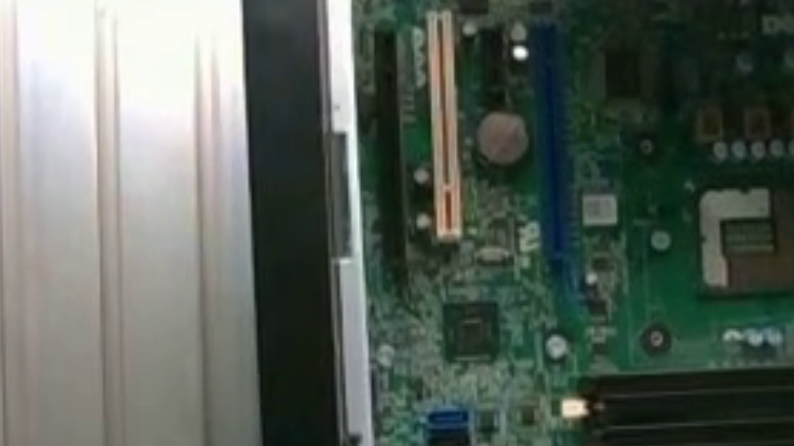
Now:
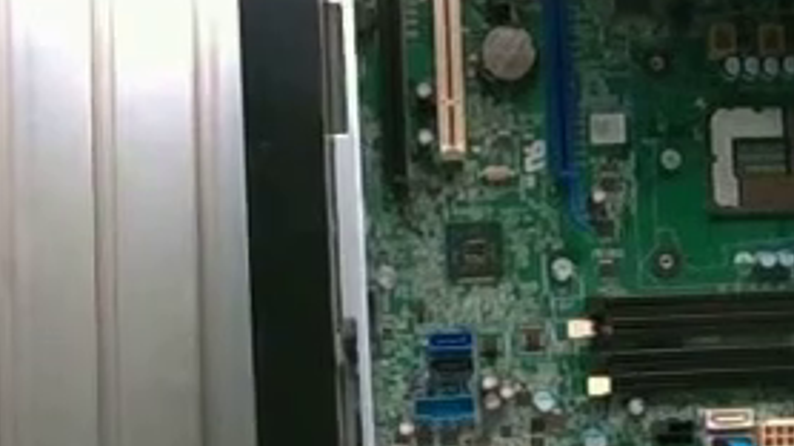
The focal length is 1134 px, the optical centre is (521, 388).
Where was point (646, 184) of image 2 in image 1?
[637, 264]
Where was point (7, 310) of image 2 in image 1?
[16, 387]
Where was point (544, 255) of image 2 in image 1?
[538, 333]
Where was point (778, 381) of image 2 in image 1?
out of view
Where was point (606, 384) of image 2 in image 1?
out of view
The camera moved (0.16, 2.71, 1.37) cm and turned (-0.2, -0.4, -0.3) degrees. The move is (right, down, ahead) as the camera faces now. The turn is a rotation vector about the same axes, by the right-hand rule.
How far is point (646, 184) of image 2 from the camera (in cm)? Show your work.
Match in image 1: (637, 264)
Lens distortion: small
With the camera's turn undone = (637, 264) rotated by (0.2, 0.4, 0.3) degrees = (646, 261)
Disparity in y = 261 − 184 = 77 px
Pixels from centre = 261 − 388 = -127 px
Depth = (focal length × move down − pixels from centre × move ahead) ÷ disparity = (1134 × 2.71 − (-127) × 1.37) ÷ 77 = (3073.14 − (-173.99)) ÷ 77 = 3247.13 ÷ 77 = 42.2 cm
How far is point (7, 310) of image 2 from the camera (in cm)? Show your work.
Match in image 1: (16, 387)
Lens distortion: small
With the camera's turn undone = (16, 387) rotated by (0.2, 0.4, 0.3) degrees = (25, 380)
Disparity in y = 380 − 310 = 70 px
Pixels from centre = 380 − 388 = -8 px
Depth = (focal length × move down − pixels from centre × move ahead) ÷ disparity = (1134 × 2.71 − (-8) × 1.37) ÷ 70 = (3073.14 − (-10.96)) ÷ 70 = 3084.1 ÷ 70 = 44.1 cm
